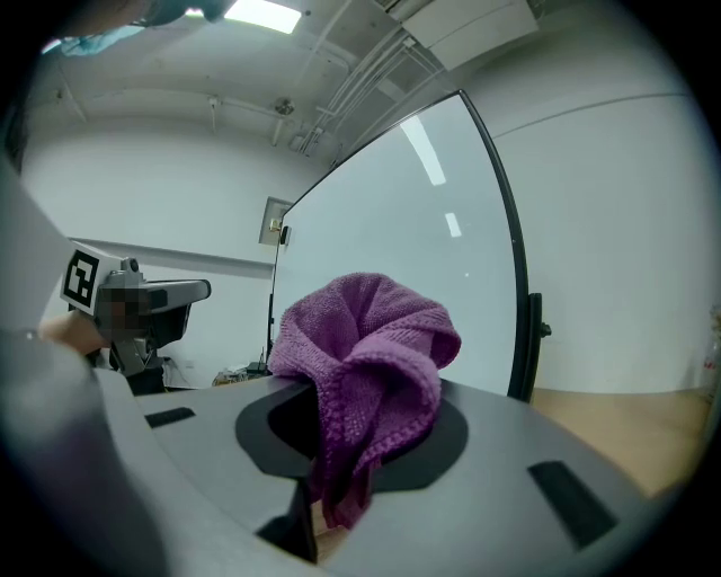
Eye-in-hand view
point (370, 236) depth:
494 millimetres.
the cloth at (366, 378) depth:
61 millimetres.
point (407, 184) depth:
414 millimetres.
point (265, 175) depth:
1702 millimetres.
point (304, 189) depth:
1991 millimetres.
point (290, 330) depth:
84 millimetres.
